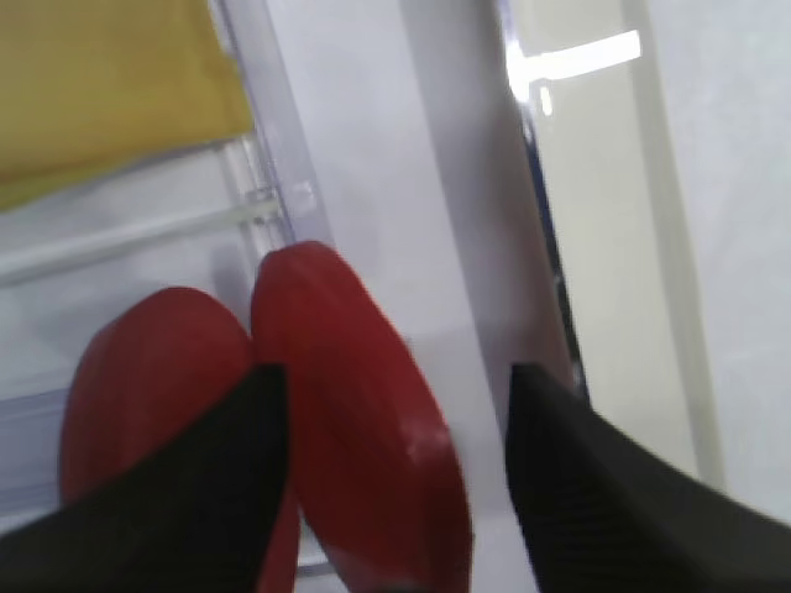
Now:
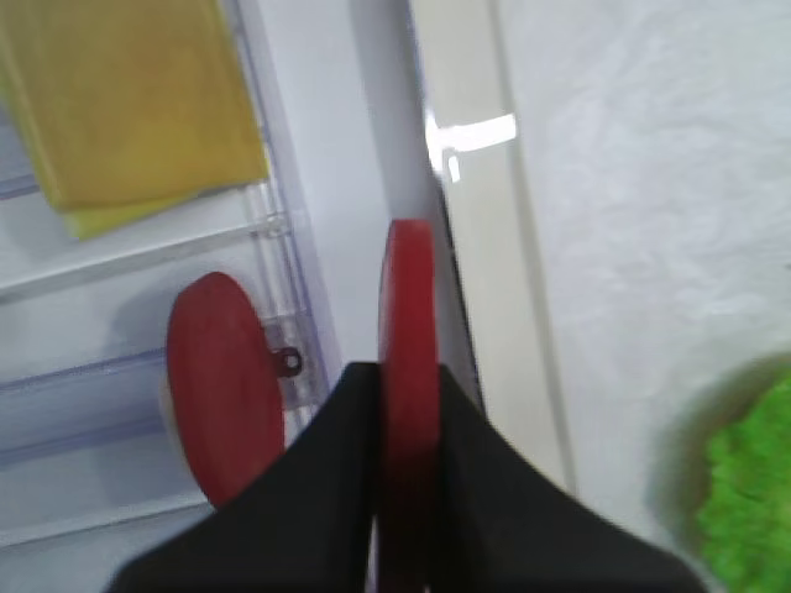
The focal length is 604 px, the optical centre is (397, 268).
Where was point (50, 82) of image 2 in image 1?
out of view
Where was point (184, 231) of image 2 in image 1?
[136, 216]
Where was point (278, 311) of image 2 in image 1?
hidden
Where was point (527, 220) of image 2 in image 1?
[659, 193]
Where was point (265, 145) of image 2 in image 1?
[243, 80]
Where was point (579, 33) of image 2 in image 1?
out of view
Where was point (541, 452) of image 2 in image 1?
hidden
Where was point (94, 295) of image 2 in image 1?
[18, 308]
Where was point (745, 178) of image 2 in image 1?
out of view
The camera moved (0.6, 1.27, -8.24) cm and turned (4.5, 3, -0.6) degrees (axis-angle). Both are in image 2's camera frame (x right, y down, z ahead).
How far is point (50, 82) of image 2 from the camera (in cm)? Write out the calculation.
In image 1: out of view, so can't triangulate
Depth by eye: about 16.0 cm
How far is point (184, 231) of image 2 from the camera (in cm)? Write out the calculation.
In image 1: (136, 216)
Lens distortion: small
Without the rotation = (136, 216) rotated by (-4.5, -3, 0.6) degrees = (99, 260)
Shift in x = 99 - 184 = -85 px
Pixels from centre = 99 - 397 = -298 px
Depth = (focal length * move right - pixels from centre * move ahead) / shift = (604 * 0.6 - (-298) * (-8.24)) / (-85) = (362.4 - 2455.52) / (-85) = -2093.12 / (-85) = 24.6 cm
